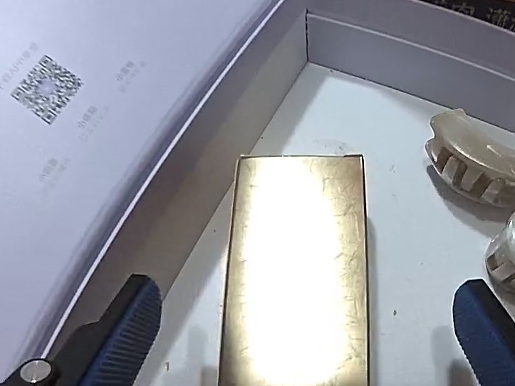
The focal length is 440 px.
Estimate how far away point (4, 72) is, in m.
0.118
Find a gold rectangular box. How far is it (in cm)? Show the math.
Location: (295, 315)
Edges: (224, 308), (367, 308)
Span in pixels = 367 - 224 = 143 px
Real span ≈ 4.3 cm
Distance from the camera = focal length · real span / span in pixels = 440 · 4.3 / 143 = 13.2 cm
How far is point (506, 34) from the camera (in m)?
0.159
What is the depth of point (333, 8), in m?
0.188
